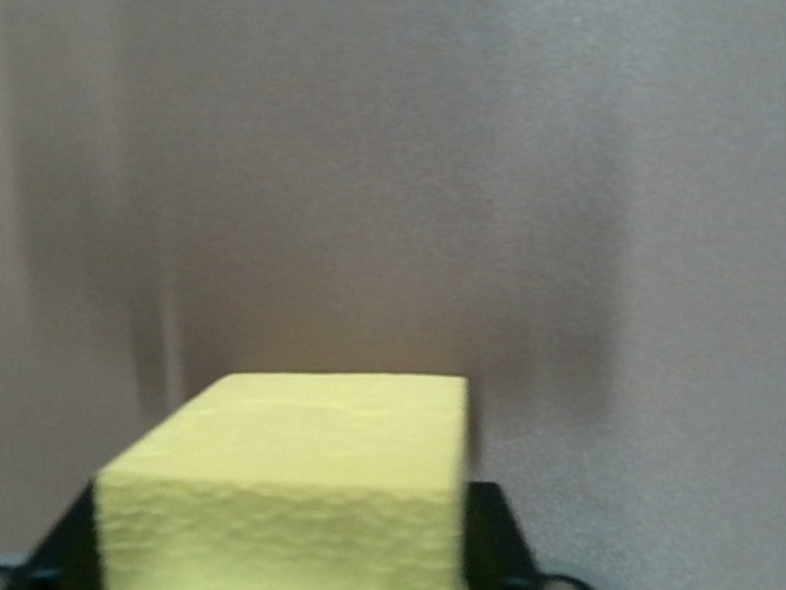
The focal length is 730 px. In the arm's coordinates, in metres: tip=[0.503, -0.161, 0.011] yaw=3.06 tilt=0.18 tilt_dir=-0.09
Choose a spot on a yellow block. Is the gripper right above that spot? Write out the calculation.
Yellow block: pixel (280, 525)
Where the gripper would land: (296, 531)
Offset right in the image ≈ 0.010 m, after correcting for the viewing angle (in raw pixels, the point is left of the landing spot)
Offset up in the image ≈ 0.025 m
Image right, in the arm's axes = (cos(yaw), sin(yaw)) = (cos(3.06), sin(3.06)) = (-0.997, 0.082)
Image up, in the arm's axes = (-sin(yaw), cos(yaw)) = (-0.082, -0.997)
Move = offset right · image right + offset up · image up = 0.010 · (-0.997, 0.082) + 0.025 · (-0.082, -0.997) = (-0.012, -0.024) m
Target = tip + move = (0.503, -0.161) + (-0.012, -0.024) = (0.491, -0.185) m
Distance to move = √((-0.012)² + (-0.024)²) = 0.027 m
Lined up (within 0.02 m)? 0.027 ≥ 0.02, so no
